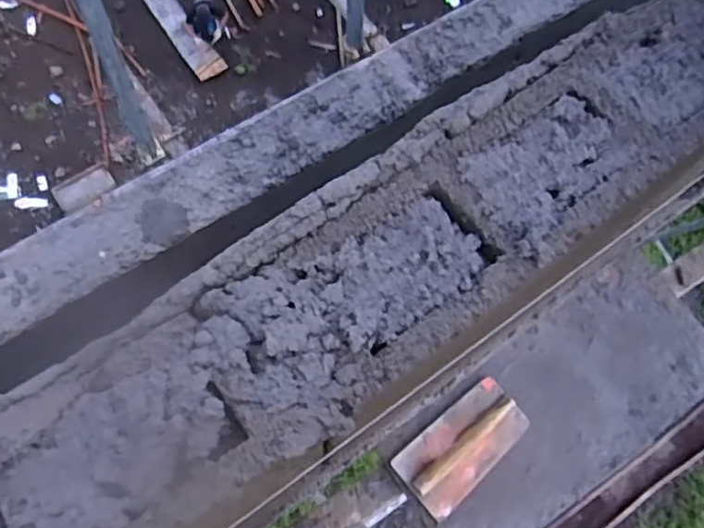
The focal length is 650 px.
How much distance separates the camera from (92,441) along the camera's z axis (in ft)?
1.011

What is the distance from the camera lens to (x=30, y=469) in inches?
11.90

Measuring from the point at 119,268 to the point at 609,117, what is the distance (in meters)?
0.564

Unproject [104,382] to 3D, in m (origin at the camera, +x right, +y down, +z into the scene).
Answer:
(-0.126, 0.060, 0.322)

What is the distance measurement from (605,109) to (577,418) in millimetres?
1178

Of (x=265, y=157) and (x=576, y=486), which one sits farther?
(x=576, y=486)

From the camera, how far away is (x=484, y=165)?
0.393 metres

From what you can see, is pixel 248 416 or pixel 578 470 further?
pixel 578 470

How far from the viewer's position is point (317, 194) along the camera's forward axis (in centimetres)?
36.9

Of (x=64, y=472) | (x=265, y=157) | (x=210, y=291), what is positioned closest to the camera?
(x=64, y=472)

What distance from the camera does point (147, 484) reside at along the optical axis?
30.8 centimetres

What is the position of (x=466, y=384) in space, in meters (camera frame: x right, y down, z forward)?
(0.248, 0.262, 1.448)

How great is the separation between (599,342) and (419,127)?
1.264 metres

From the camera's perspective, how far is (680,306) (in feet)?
5.162

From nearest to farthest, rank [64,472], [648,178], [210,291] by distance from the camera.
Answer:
[64,472] < [210,291] < [648,178]

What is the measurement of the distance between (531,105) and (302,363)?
22.1 cm

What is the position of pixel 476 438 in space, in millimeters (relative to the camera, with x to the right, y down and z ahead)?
(261, 369, 1403)

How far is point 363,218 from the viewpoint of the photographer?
1.235 ft

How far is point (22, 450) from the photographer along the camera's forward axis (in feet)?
0.984

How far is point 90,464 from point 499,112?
0.309 metres

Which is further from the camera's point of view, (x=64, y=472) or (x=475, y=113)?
(x=475, y=113)

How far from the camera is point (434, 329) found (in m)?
0.352

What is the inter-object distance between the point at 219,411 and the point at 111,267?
49.0cm
